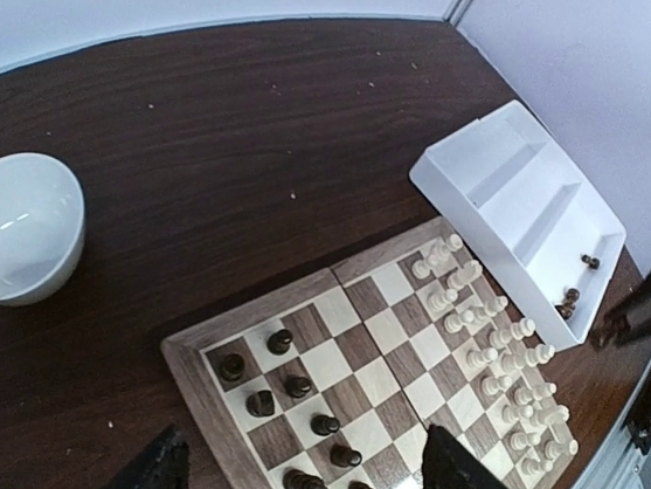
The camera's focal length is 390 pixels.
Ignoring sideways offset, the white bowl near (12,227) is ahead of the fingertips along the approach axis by 17.4 centimetres.
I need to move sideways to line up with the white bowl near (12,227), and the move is 23.6 centimetres to the left.
